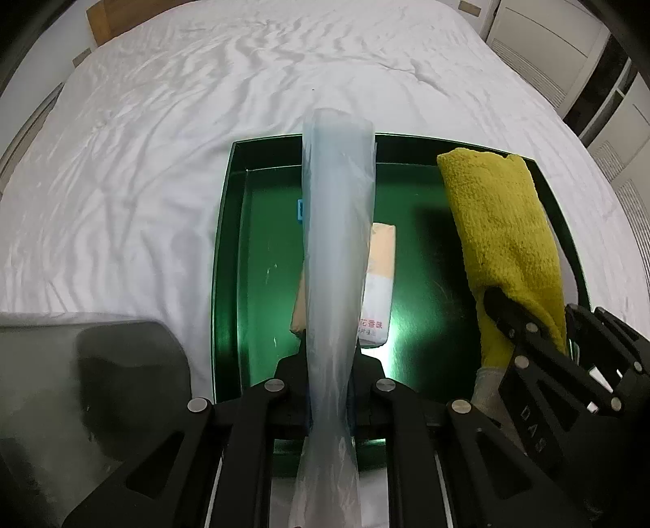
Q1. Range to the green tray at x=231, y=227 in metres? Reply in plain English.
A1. 0.15 meters.

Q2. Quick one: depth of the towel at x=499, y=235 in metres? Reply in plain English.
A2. It's about 0.12 meters away.

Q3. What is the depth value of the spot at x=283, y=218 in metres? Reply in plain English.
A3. Its depth is about 0.17 meters.

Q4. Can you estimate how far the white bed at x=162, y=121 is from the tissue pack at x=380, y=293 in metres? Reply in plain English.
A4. Approximately 0.29 meters.

